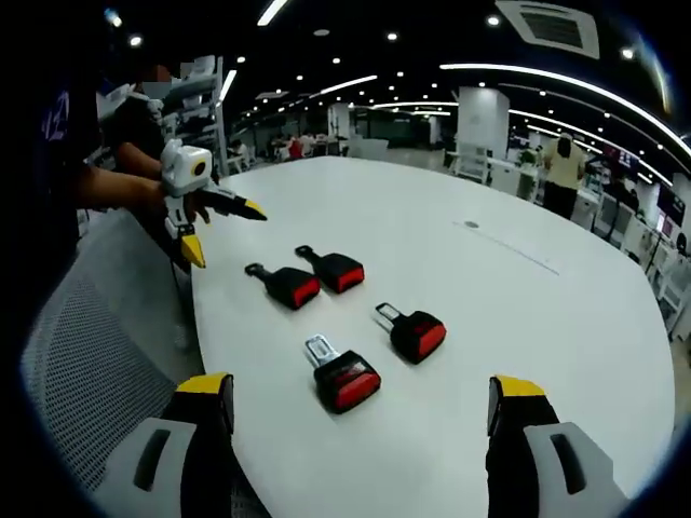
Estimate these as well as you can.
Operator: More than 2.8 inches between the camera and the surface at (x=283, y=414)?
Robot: yes
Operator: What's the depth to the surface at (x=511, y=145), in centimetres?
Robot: 397.0
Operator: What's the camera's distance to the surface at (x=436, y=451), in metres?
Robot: 0.140
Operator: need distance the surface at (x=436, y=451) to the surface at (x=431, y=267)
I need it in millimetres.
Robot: 286
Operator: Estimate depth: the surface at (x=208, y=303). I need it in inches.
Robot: 11.9
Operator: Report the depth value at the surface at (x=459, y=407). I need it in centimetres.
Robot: 17.3
